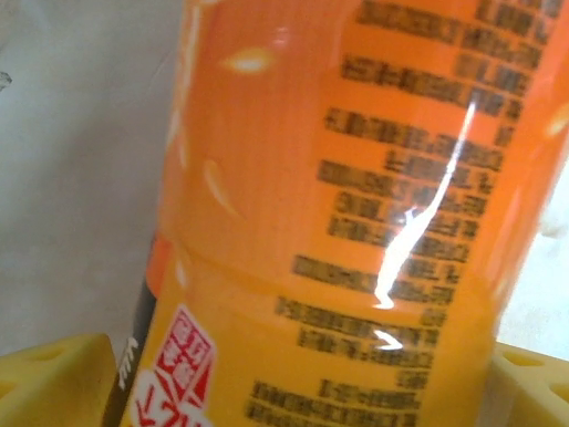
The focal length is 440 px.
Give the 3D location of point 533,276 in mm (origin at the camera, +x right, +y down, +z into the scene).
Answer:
(70, 18, 124)

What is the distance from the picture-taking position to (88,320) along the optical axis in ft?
0.34

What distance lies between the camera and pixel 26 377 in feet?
0.23

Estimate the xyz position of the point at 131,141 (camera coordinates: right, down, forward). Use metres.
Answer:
(-0.034, -0.016, 0.095)

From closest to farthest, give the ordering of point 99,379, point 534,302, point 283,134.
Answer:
point 283,134, point 99,379, point 534,302

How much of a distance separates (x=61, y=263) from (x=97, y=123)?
0.108 ft

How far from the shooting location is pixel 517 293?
4.88 inches

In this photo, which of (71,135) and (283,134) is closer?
(283,134)

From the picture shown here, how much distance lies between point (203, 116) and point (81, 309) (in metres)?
0.07

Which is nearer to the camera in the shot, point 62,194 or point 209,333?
point 209,333

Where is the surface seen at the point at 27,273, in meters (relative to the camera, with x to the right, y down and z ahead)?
(-0.058, 0.014, 0.097)

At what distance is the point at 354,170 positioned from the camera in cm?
5.0

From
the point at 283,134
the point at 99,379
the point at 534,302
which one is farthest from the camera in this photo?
the point at 534,302

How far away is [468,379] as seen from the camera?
0.206 feet

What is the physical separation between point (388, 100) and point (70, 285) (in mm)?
85

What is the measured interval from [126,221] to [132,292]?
0.02 m

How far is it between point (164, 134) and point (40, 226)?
0.03m

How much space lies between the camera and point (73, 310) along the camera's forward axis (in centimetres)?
10.1

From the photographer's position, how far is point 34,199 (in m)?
0.09

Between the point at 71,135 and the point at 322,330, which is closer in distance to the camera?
the point at 322,330

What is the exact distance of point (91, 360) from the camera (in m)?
0.09

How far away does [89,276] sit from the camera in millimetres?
100

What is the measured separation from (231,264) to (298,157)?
0.051 feet
